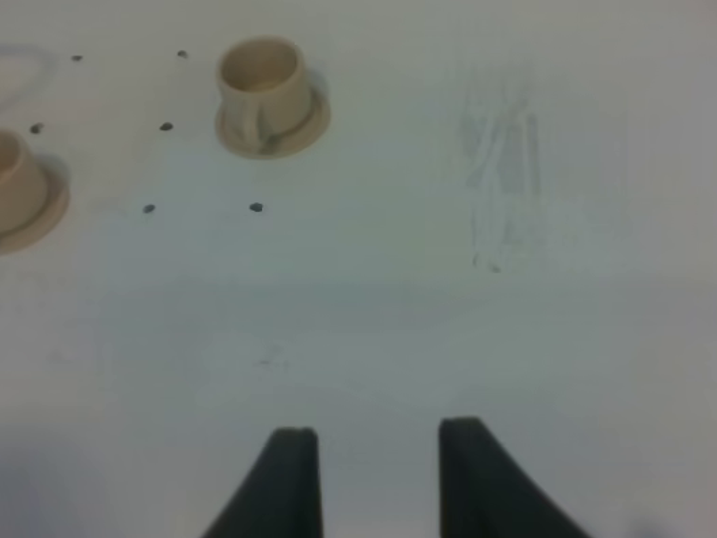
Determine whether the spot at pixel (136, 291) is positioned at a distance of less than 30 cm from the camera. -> no
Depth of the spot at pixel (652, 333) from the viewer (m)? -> approx. 0.385 m
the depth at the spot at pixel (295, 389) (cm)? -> approx. 38.9 cm
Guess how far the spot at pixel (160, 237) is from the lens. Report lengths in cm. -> approx. 45.7 cm
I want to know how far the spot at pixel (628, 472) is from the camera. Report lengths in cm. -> approx. 34.7 cm
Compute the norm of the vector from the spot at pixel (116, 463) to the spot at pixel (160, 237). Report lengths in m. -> approx. 0.135 m
